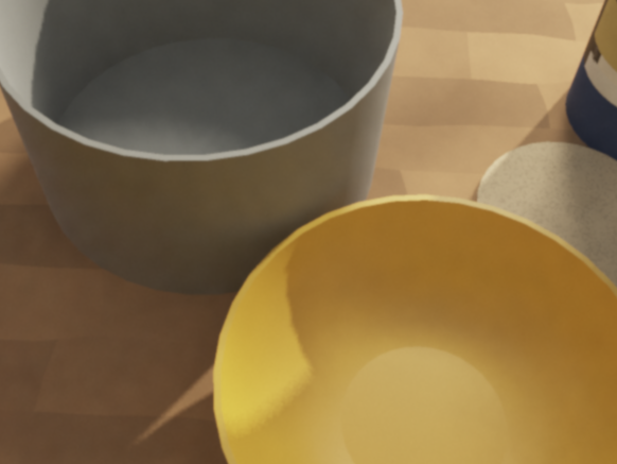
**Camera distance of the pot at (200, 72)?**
53.1 centimetres.

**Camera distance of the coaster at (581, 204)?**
48.2 centimetres.

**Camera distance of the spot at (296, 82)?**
52.9 centimetres.

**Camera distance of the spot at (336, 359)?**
42.0 centimetres.

